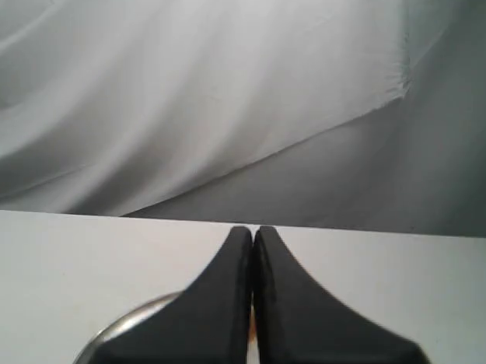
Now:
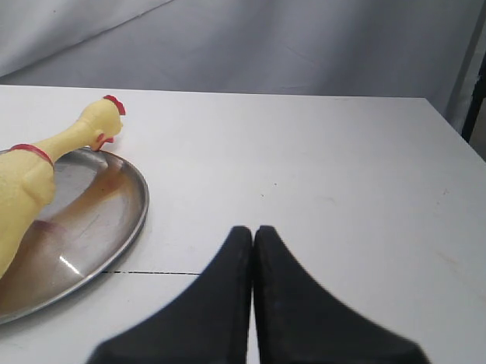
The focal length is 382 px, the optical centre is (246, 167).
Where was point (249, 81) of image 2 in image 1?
[378, 207]
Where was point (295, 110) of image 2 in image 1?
[433, 257]
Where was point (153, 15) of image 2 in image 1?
[288, 152]
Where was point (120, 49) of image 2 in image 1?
[259, 180]
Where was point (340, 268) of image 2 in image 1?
out of view
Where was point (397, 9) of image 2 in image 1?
out of view
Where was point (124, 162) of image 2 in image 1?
hidden
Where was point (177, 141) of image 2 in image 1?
hidden
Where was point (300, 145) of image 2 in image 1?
[442, 305]
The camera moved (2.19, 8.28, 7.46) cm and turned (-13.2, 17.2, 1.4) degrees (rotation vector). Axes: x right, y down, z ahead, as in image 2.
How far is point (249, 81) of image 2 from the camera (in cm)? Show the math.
In image 1: (378, 207)
Lens distortion: small
Corrected for the turn = (378, 207) rotated by (13.2, -17.2, -1.4) degrees = (258, 116)
Disparity in y = 116 - 81 = 35 px
Pixels from centre = 116 - 167 = -51 px
Depth = (focal length · move down - pixels from centre · move ahead) / disparity = (382 · 8.28 - (-51) · 7.46) / 35 = (3162.96 - (-380.46)) / 35 = 3543.42 / 35 = 101.2 cm
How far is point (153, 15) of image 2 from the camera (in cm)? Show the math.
In image 1: (288, 152)
Lens distortion: small
Corrected for the turn = (288, 152) rotated by (13.2, -17.2, -1.4) degrees = (170, 60)
Disparity in y = 60 - 15 = 45 px
Pixels from centre = 60 - 167 = -107 px
Depth = (focal length · move down - pixels from centre · move ahead) / disparity = (382 · 8.28 - (-107) · 7.46) / 45 = (3162.96 - (-798.22)) / 45 = 3961.18 / 45 = 88.0 cm
